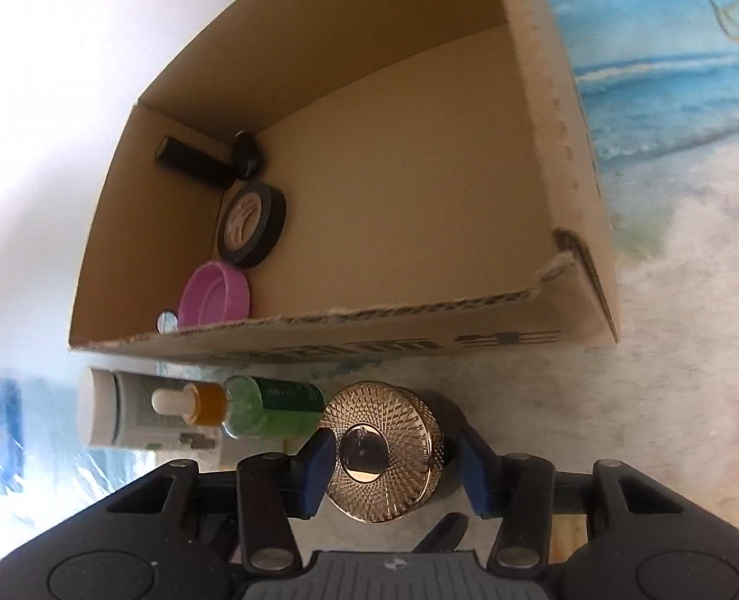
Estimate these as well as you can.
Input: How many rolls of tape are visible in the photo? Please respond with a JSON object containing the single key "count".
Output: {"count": 1}
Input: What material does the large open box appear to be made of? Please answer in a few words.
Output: Corrugated brown cardboard
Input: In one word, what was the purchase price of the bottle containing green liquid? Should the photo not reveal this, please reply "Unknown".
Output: Unknown
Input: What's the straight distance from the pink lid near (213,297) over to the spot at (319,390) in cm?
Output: 12.7
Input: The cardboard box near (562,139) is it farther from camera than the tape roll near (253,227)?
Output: No.
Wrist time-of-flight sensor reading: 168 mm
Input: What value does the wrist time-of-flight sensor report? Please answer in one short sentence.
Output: The wrist time-of-flight sensor reports 168 mm.
